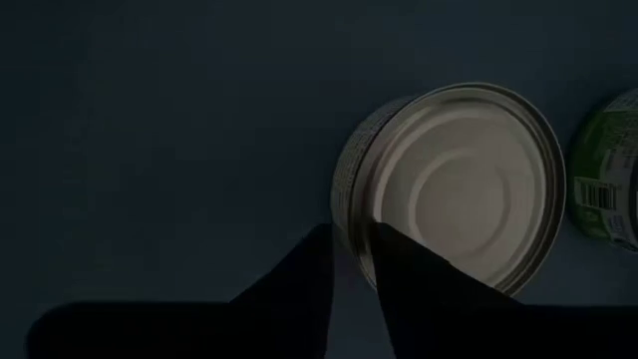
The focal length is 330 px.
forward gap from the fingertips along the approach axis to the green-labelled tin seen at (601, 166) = 4.2cm
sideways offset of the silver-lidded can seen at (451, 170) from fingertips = right: 3.3cm
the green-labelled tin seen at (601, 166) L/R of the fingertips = right
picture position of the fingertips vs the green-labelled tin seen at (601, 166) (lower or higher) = lower
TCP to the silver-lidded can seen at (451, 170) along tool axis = 0.9cm
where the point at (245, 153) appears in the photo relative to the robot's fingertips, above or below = above
